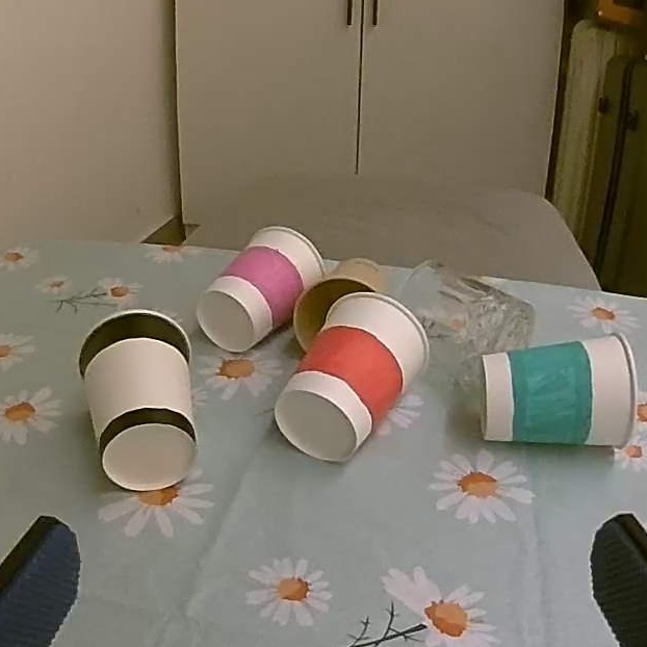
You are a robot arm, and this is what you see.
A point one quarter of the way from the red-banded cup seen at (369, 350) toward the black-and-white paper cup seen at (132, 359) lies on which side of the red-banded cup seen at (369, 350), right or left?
left
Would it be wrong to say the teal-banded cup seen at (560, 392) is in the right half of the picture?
no
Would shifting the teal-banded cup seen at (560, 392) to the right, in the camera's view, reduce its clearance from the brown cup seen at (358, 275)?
no
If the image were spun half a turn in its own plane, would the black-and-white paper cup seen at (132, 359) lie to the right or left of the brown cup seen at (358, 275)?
right
